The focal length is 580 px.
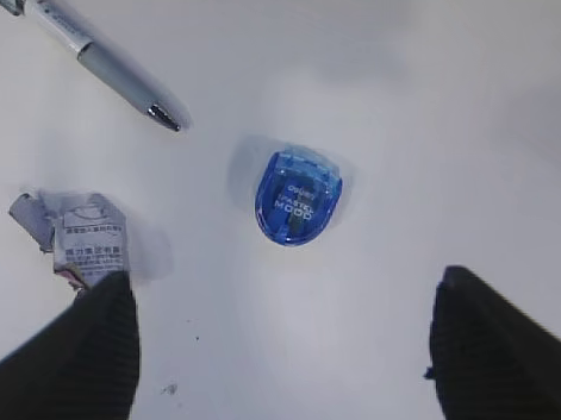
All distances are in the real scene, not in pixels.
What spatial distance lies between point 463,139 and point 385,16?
0.070m

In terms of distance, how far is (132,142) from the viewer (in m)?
0.281

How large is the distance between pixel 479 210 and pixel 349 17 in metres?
0.112

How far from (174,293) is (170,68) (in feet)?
0.360

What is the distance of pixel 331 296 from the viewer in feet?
0.960

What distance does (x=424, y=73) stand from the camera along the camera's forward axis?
27.4 cm

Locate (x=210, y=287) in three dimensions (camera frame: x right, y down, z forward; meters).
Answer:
(-0.035, 0.038, 0.292)

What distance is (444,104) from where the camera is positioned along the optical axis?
0.276m

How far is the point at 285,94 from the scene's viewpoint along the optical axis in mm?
276

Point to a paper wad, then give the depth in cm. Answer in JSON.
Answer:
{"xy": [83, 239], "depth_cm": 26.7}

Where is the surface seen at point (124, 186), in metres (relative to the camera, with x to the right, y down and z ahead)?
(-0.076, -0.012, 0.284)

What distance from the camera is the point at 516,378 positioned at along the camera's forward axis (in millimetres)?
84

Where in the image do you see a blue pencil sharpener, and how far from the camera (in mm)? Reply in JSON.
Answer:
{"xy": [299, 199], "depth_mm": 267}

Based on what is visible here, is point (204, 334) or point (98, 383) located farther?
point (204, 334)

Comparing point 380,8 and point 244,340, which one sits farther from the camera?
point 244,340

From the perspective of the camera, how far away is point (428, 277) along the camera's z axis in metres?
0.290

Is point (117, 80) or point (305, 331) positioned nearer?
point (117, 80)

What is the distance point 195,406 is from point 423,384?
11.4 centimetres

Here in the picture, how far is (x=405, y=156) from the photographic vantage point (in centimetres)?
28.1
